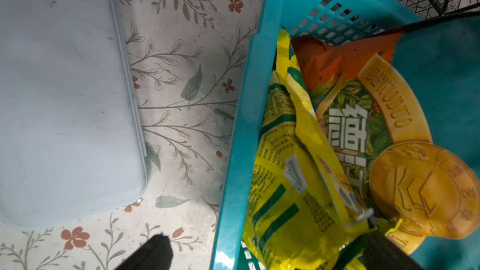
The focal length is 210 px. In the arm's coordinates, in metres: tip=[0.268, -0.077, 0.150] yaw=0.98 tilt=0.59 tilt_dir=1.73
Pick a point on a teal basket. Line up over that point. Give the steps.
Teal basket: at (323, 1)
Where the gripper would land: (241, 212)
Offset right in the image ≈ 0.074 m
Offset up in the image ≈ 0.135 m
Image right, in the arm's axes = (cos(yaw), sin(yaw)) = (cos(0.98), sin(0.98)) = (0.557, 0.830)
Image up, in the arm's axes = (-sin(yaw), cos(yaw)) = (-0.830, 0.557)
Move = offset right × image right + offset up × image up = 0.074 × (0.557, 0.830) + 0.135 × (-0.830, 0.557) = (-0.071, 0.137) m
New position = tip + move = (0.268, -0.077) + (-0.071, 0.137) = (0.197, 0.060) m
Length of the move = √((-0.071)² + 0.137²) = 0.154 m
Lined up to begin with (within 0.02 m)? 0.154 ≥ 0.02, so no
